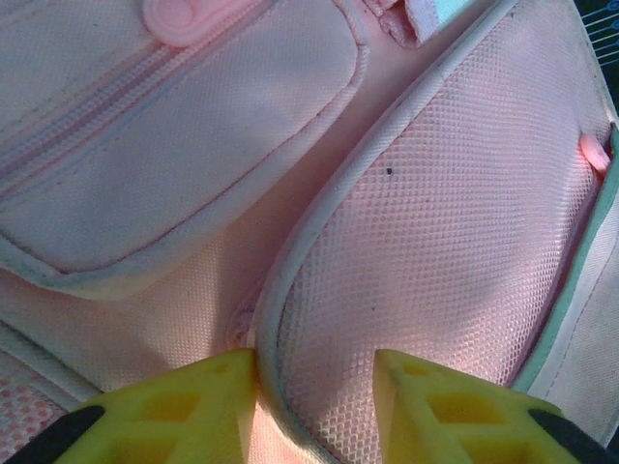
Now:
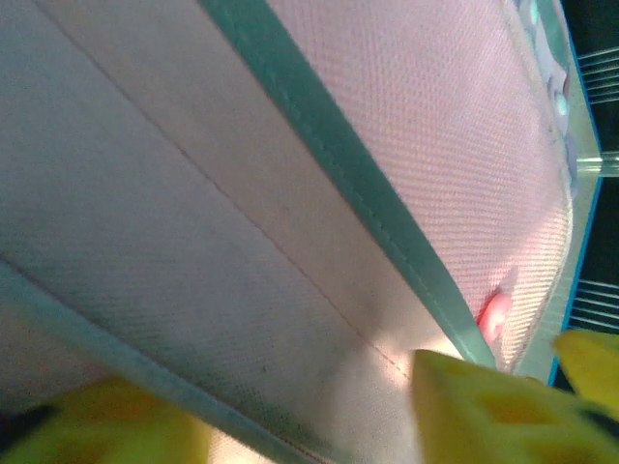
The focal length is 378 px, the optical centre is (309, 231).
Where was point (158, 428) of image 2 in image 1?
on the gripper
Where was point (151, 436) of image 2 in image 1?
on the gripper
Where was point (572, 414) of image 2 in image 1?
on the gripper
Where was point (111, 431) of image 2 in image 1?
on the gripper
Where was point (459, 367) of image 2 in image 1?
on the gripper
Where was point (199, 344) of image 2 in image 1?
moved
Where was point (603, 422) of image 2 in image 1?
on the gripper
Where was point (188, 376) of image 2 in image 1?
on the gripper
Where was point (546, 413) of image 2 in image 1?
on the gripper
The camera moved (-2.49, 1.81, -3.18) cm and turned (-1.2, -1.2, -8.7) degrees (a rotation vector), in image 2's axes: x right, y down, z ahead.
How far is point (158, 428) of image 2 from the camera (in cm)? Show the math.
Match in image 1: it moves with the camera, so can't triangulate
Depth: about 5.9 cm
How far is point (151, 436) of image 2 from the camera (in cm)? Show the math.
Match in image 1: it moves with the camera, so can't triangulate
Depth: about 5.7 cm
